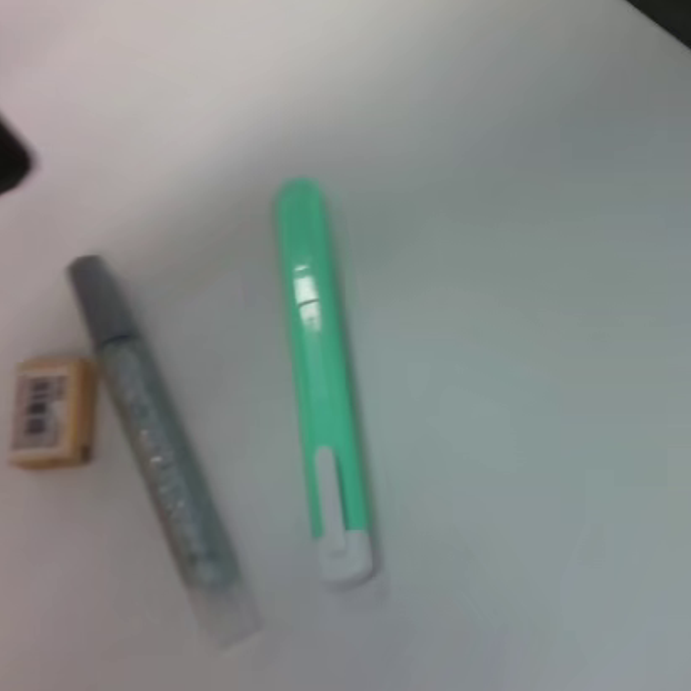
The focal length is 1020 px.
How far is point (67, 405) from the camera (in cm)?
30.9
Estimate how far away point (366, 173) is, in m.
0.33
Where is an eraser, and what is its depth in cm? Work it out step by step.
Position in the image: (51, 410)
Endpoints: (49, 469), (58, 357)
Span in pixels = sqrt((58 - 49)^2 + (469 - 357)^2) = 112 px
Physical span ≈ 3.4 cm
Depth = focal length * physical span / span in pixels = 1020 * 3.4 / 112 = 31.0 cm
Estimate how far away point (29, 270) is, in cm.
34.2
